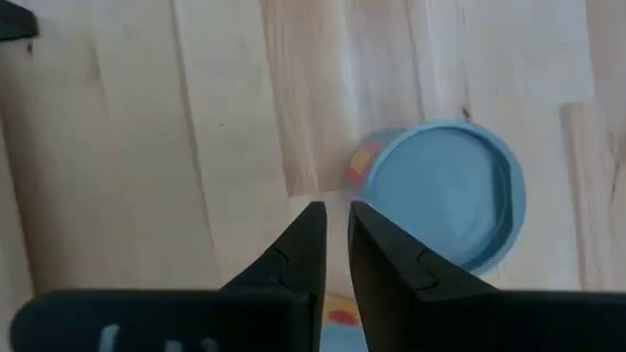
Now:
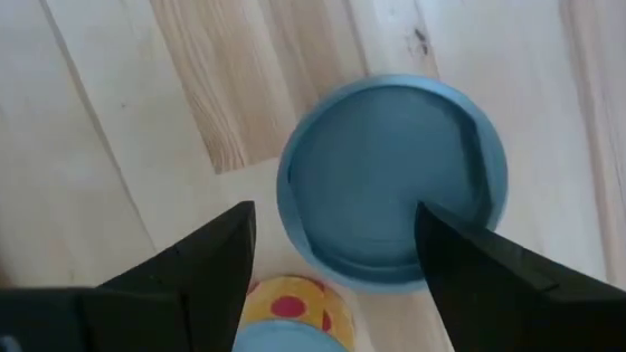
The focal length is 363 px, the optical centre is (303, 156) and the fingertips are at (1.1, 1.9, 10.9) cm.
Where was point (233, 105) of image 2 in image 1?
[314, 140]
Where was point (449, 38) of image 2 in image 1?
[486, 118]
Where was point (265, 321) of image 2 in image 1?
[330, 327]
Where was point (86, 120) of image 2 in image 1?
[184, 128]
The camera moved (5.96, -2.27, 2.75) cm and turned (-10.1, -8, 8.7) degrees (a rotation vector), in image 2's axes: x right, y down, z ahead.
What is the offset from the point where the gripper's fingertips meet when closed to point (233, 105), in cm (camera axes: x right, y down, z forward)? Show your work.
Match in image 1: (314, 140)
Lens distortion: small
Corrected for the turn = (314, 140) rotated by (10.1, 8, -8.7) degrees = (358, 69)
Shift in x = 358 - 233 = 125 px
Pixels from centre = 358 - 303 = 55 px
Depth = (focal length · move right - pixels from centre · move ahead) / shift = (363 · 5.96 - 55 · 2.75) / 125 = (2163.48 - 151.25) / 125 = 2012.23 / 125 = 16.1 cm
Right of the camera = (x - centre x) · depth / focal length = (233 - 303) · 16.1 / 363 = -3.1 cm
Down from the camera = (y - centre y) · depth / focal length = (105 - 156) · 16.1 / 363 = -2.3 cm
Offset = (right, down, depth) - fingertips = (-3.1, -2.3, 16.1) - (1.1, 1.9, 10.9) = (-4.2, -4.2, 5.2) cm
Is that point where the fingertips would close? no
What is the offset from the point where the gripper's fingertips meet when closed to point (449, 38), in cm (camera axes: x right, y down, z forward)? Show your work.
Match in image 1: (486, 118)
Lens distortion: small
Corrected for the turn = (486, 118) rotated by (10.1, 8, -8.7) degrees = (551, 9)
Shift in x = 551 - 449 = 102 px
Pixels from centre = 551 - 303 = 248 px
Depth = (focal length · move right - pixels from centre · move ahead) / shift = (363 · 5.96 - 248 · 2.75) / 102 = (2163.48 - 682) / 102 = 1481.48 / 102 = 14.5 cm
Right of the camera = (x - centre x) · depth / focal length = (449 - 303) · 14.5 / 363 = 5.8 cm
Down from the camera = (y - centre y) · depth / focal length = (38 - 156) · 14.5 / 363 = -4.7 cm
Offset = (right, down, depth) - fingertips = (5.8, -4.7, 14.5) - (1.1, 1.9, 10.9) = (4.7, -6.6, 3.6) cm
Is that point where the fingertips would close? no
